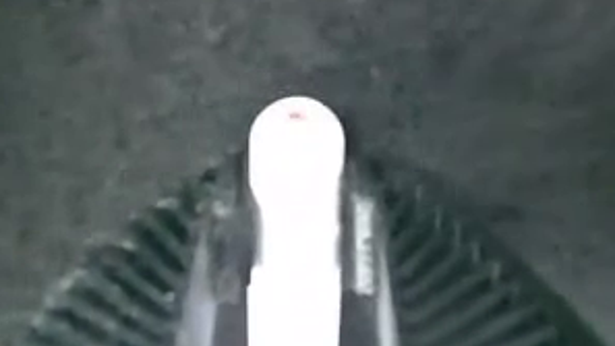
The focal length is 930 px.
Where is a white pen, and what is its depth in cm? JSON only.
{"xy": [295, 291], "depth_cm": 12.9}
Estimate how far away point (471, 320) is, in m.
0.10
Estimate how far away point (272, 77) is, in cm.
11.5
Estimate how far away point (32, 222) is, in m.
0.13
